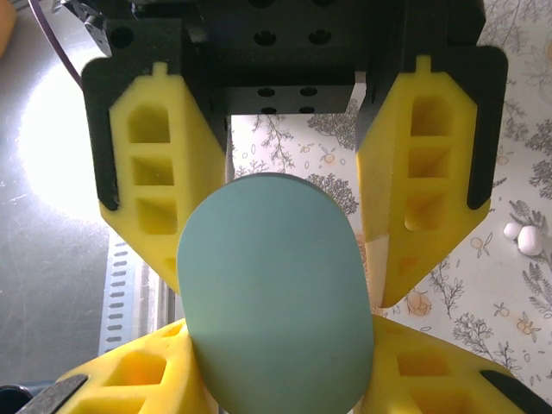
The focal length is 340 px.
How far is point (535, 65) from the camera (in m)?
0.290
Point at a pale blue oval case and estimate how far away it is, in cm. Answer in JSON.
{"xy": [272, 282], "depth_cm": 6.8}
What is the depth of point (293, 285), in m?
0.067
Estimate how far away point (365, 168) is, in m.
0.114
